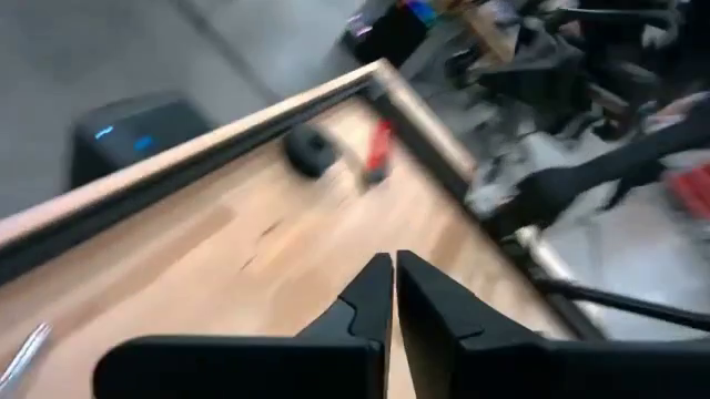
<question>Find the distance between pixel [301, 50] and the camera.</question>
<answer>Depth: 82.8 in.</answer>
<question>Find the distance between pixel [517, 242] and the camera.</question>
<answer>Depth: 26.7 in.</answer>
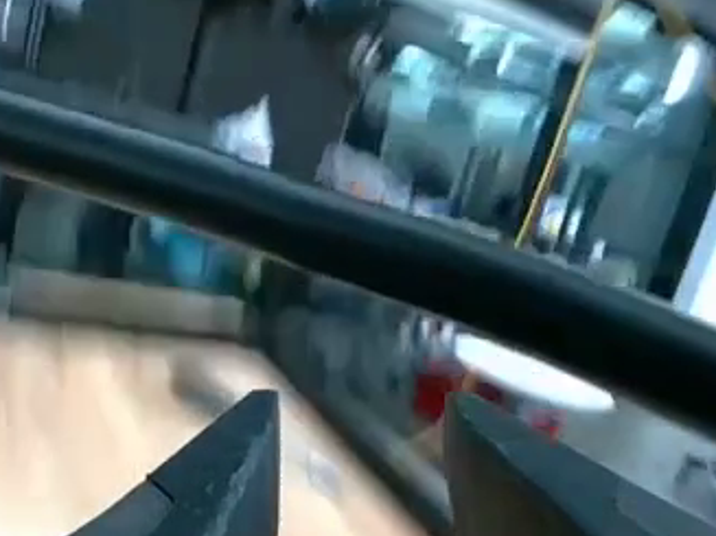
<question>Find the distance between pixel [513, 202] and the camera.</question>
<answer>Depth: 165.3 in.</answer>
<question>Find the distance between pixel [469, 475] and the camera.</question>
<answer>Depth: 3.6 in.</answer>
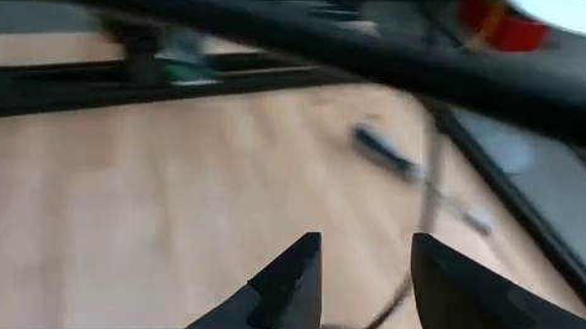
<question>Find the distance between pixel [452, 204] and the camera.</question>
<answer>Depth: 17.4 in.</answer>
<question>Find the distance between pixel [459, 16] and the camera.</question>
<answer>Depth: 108.9 in.</answer>
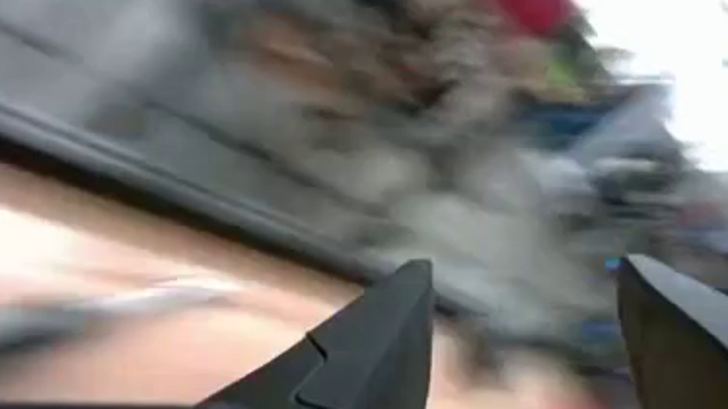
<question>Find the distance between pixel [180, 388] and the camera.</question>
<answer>Depth: 13.5 in.</answer>
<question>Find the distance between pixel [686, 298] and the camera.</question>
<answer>Depth: 3.1 in.</answer>
